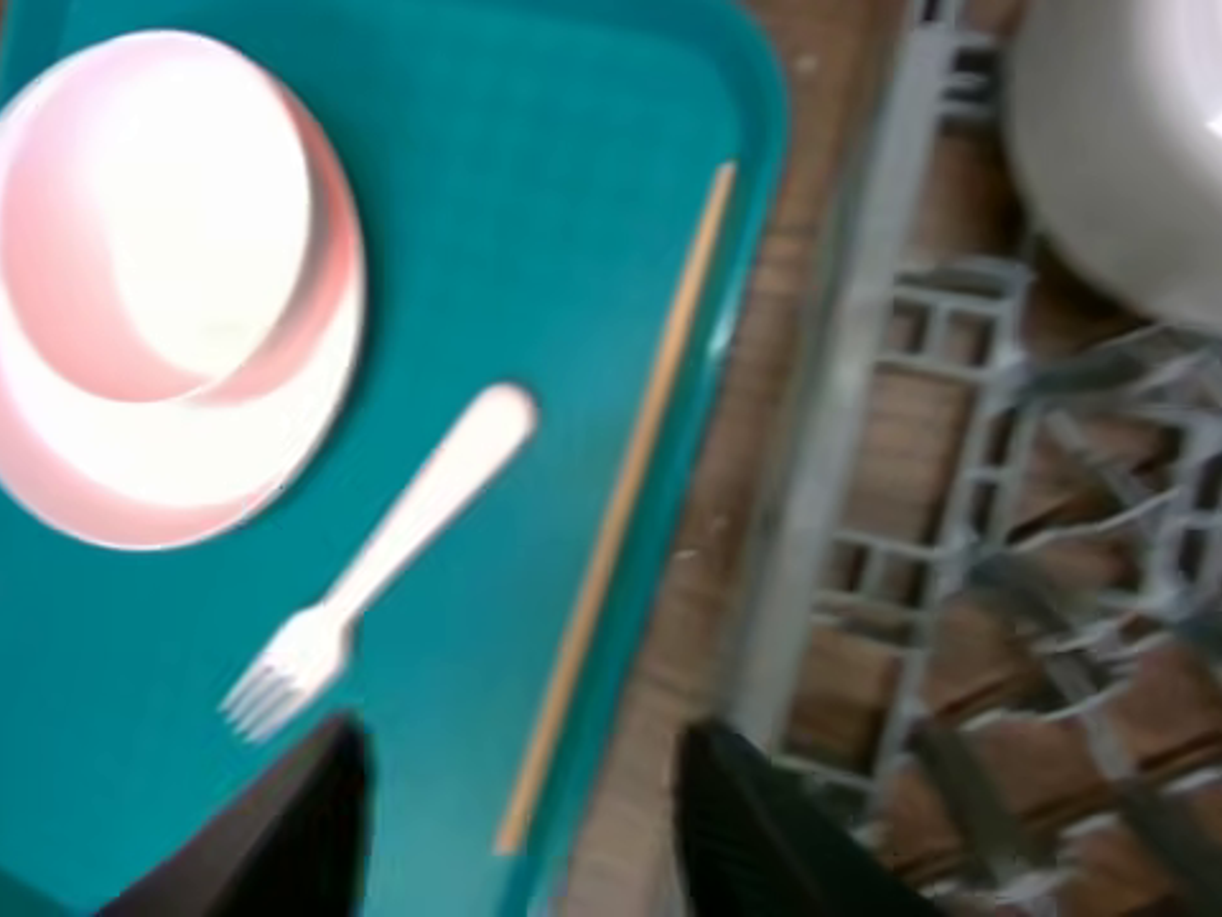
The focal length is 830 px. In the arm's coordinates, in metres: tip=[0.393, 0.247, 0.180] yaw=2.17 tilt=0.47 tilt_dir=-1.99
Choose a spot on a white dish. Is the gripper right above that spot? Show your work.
White dish: at (1215, 128)
Where the gripper would land: (660, 552)
Offset right in the image ≈ 0.109 m
Offset up in the image ≈ 0.094 m
Image right, in the arm's axes = (cos(yaw), sin(yaw)) = (cos(2.17), sin(2.17)) = (-0.564, 0.826)
Image up, in the arm's axes = (-sin(yaw), cos(yaw)) = (-0.826, -0.564)
Move = offset right · image right + offset up · image up = 0.109 · (-0.564, 0.826) + 0.094 · (-0.826, -0.564) = (-0.139, 0.037) m
Goal = tip + move = (0.393, 0.247) + (-0.139, 0.037) = (0.254, 0.284) m
Distance to move = √((-0.139)² + 0.037²) = 0.144 m
Lined up (within 0.02 m)? 0.144 ≥ 0.02, so no
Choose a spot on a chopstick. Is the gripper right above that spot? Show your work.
Chopstick: at (630, 485)
Where the gripper would land: (660, 552)
Offset right in the image ≈ -0.011 m
Offset up in the image ≈ 0.020 m
Image right, in the arm's axes = (cos(yaw), sin(yaw)) = (cos(2.17), sin(2.17)) = (-0.564, 0.826)
Image up, in the arm's axes = (-sin(yaw), cos(yaw)) = (-0.826, -0.564)
Move = offset right · image right + offset up · image up = -0.011 · (-0.564, 0.826) + 0.020 · (-0.826, -0.564) = (-0.010, -0.020) m
Goal = tip + move = (0.393, 0.247) + (-0.010, -0.020) = (0.383, 0.227) m
Distance to move = √((-0.010)² + (-0.020)²) = 0.022 m
Lined up (within 0.02 m)? 0.022 ≥ 0.02, so no
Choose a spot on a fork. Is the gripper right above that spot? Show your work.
Fork: at (388, 546)
Where the gripper would land: (660, 552)
Offset right in the image ≈ -0.093 m
Offset up in the image ≈ -0.003 m
Image right, in the arm's axes = (cos(yaw), sin(yaw)) = (cos(2.17), sin(2.17)) = (-0.564, 0.826)
Image up, in the arm's axes = (-sin(yaw), cos(yaw)) = (-0.826, -0.564)
Move = offset right · image right + offset up · image up = -0.093 · (-0.564, 0.826) + (-0.003) · (-0.826, -0.564) = (0.055, -0.075) m
Goal = tip + move = (0.393, 0.247) + (0.055, -0.075) = (0.448, 0.172) m
Distance to move = √(0.055² + (-0.075)²) = 0.093 m
Lined up (within 0.02 m)? 0.093 ≥ 0.02, so no
